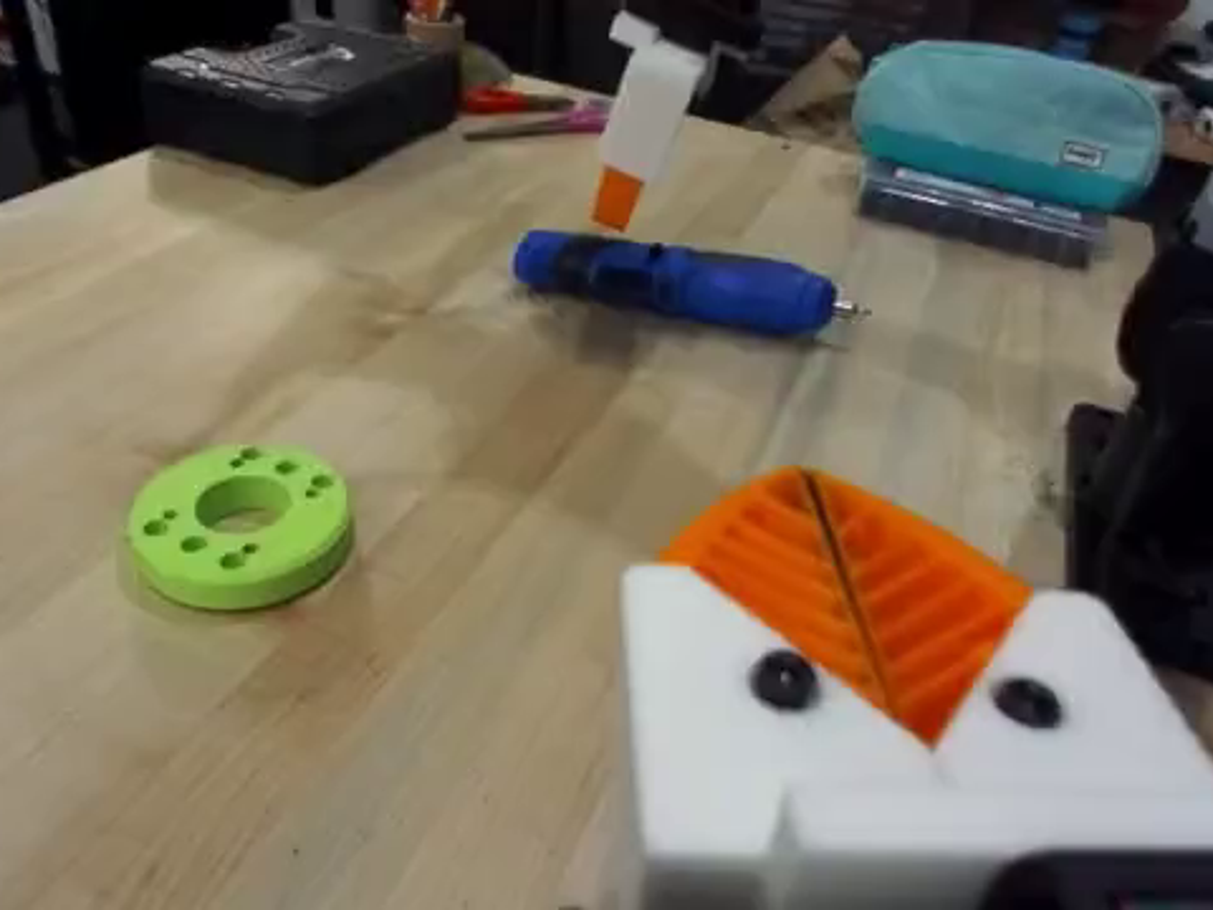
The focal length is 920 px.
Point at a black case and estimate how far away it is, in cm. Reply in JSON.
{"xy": [299, 102], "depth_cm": 67.7}
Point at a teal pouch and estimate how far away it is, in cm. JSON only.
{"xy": [1004, 115], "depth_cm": 72.8}
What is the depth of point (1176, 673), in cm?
39.1
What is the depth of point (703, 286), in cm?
56.9
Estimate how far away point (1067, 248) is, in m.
0.732
